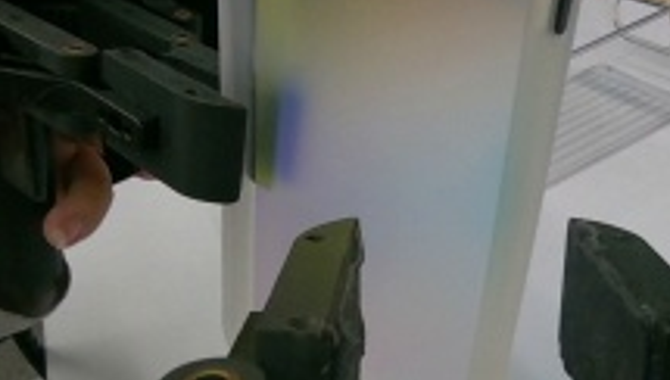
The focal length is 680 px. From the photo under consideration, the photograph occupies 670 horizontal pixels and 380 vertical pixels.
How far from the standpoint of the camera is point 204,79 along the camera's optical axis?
19.4cm

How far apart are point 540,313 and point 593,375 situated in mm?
225

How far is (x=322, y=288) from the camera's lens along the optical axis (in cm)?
8.4

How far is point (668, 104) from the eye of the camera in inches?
15.75

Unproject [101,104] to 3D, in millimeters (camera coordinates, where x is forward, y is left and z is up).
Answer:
(180, 59, 21)

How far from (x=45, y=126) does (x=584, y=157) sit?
291 millimetres

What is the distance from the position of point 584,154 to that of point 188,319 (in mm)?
246

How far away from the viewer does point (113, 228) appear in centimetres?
48.9

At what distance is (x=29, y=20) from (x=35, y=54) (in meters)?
0.019

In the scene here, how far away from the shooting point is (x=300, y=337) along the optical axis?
0.074 meters

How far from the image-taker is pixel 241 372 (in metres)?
0.072

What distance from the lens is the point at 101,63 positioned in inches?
7.27

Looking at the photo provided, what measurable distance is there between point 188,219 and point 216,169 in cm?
29.7

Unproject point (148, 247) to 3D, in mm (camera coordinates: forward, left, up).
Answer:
(456, 121, -38)

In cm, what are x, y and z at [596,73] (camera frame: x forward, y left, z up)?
(45.9, -18.2, 8.1)

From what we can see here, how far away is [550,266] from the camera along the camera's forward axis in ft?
1.061

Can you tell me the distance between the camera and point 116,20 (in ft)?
0.690
